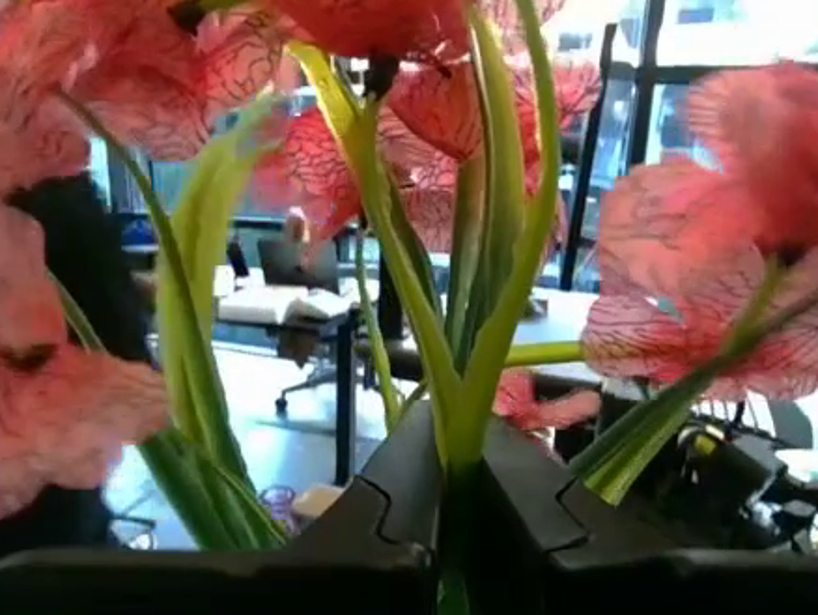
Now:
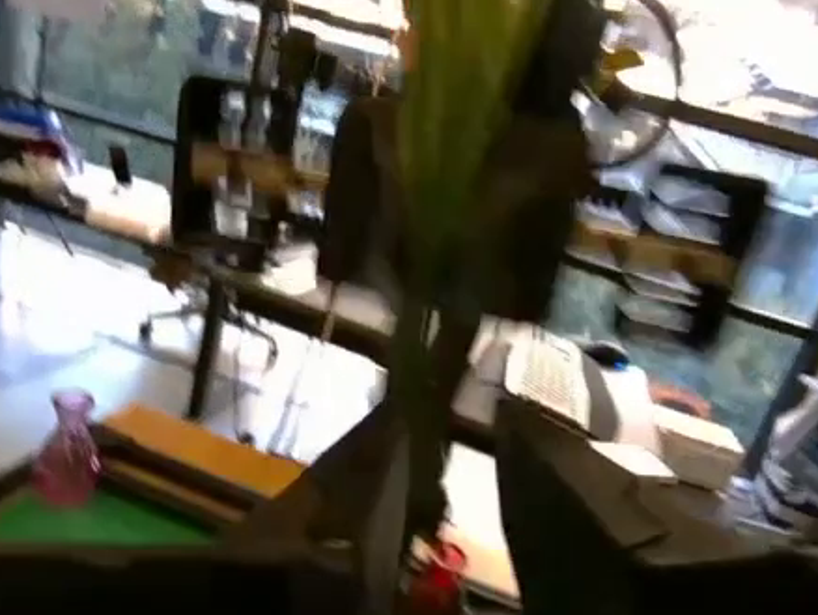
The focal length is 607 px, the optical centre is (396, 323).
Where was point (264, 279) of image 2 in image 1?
[400, 342]
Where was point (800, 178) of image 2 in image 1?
out of view
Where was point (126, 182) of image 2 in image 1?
[244, 274]
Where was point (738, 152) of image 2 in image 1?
out of view
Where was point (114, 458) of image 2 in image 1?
hidden
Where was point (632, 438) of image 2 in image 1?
out of view
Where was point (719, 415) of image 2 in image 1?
out of view
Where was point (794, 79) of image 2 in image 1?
out of view
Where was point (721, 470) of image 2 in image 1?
out of view
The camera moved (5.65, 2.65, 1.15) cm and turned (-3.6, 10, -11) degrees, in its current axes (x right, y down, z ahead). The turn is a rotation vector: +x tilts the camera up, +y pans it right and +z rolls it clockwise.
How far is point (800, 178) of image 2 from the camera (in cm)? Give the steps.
Same point in image 1: out of view, so can't triangulate
Estimated depth ≈ 302.2 cm
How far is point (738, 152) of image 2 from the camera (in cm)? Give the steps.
Same point in image 1: out of view, so can't triangulate
Estimated depth ≈ 304.5 cm
